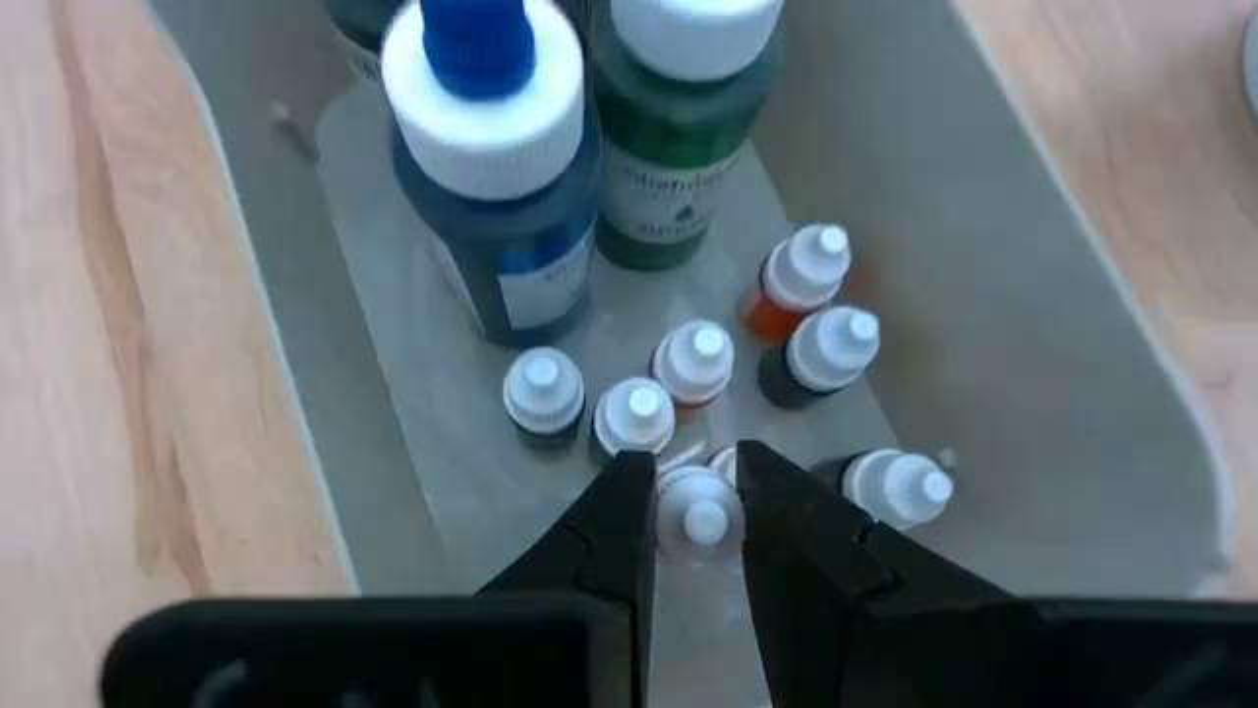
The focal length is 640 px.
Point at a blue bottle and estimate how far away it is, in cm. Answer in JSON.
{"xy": [482, 69], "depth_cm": 8.0}
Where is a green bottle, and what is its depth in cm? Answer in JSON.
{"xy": [683, 52], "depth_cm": 9.4}
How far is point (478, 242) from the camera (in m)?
0.10
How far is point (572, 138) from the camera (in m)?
0.10
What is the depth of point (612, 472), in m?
0.09
